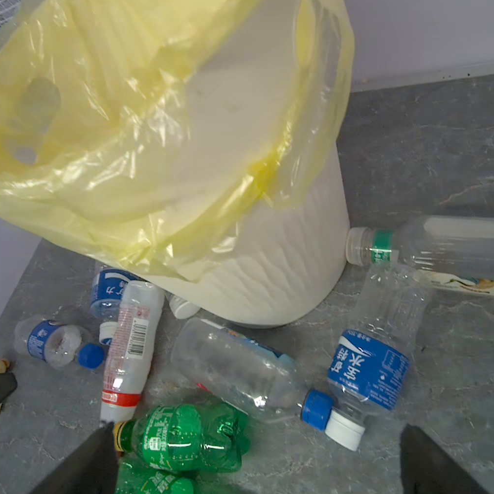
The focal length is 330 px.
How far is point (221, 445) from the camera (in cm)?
31.6
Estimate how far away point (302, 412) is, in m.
0.31
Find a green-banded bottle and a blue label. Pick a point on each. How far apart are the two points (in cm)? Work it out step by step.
Green-banded bottle: pixel (181, 438), depth ≈ 32.7 cm
Blue label: pixel (370, 367), depth ≈ 28.3 cm
Gap in the image plane ≈ 19.0 cm
Depth gap = 32.7 − 28.3 = 4.4 cm
Total distance = √(gap in the image plane² + depth gap²) = √(19.0² + 4.4²) = 19.5 cm
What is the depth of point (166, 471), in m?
0.34
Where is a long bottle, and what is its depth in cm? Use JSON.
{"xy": [472, 253], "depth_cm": 29.6}
